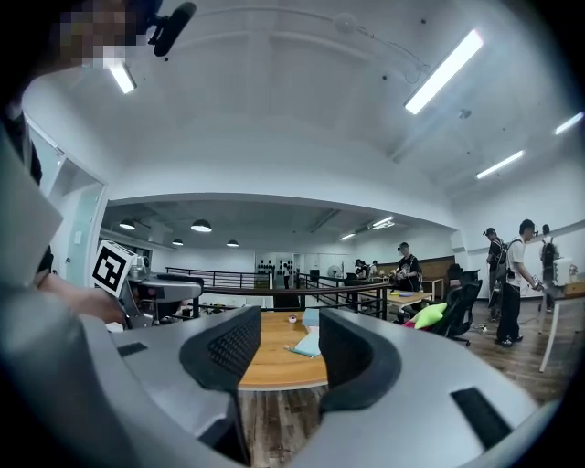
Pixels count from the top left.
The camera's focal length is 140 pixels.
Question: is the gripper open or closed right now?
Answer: the gripper is open, with a gap between its two dark jaws.

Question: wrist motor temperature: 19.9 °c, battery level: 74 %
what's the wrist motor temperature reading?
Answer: 19.9 °c

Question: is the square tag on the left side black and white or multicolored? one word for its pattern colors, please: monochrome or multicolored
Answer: monochrome

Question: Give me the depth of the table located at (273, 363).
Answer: Somewhere near 0.54m.

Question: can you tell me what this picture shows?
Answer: it's a fisheye view from a gripper in a big white room with strip lights, with a wooden table ahead and several people standing around in the background.

